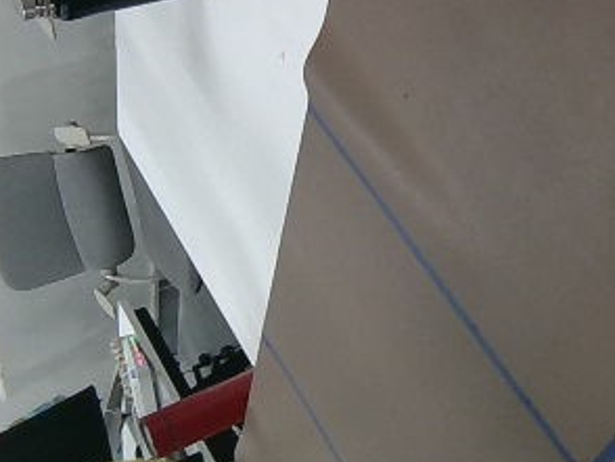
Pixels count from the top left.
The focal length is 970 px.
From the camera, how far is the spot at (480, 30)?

~61.3 cm

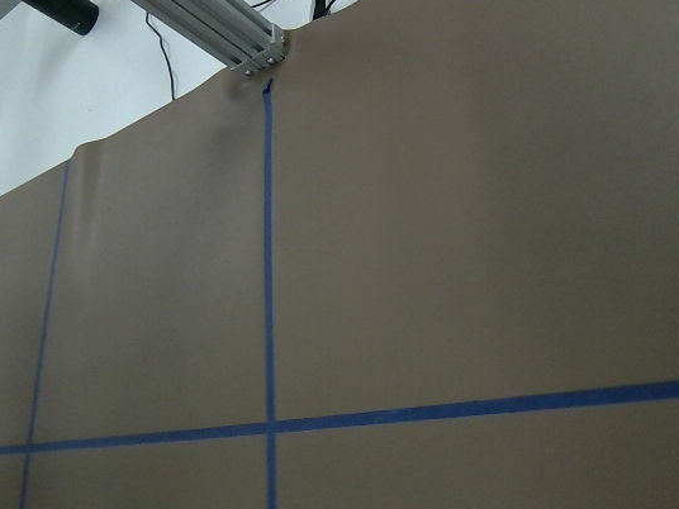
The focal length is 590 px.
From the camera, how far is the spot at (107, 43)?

~112.1 cm

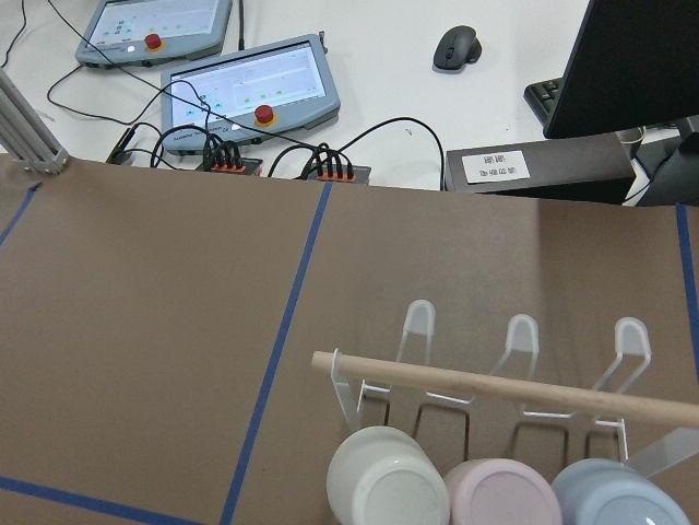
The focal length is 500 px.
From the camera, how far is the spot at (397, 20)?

~98.5 cm

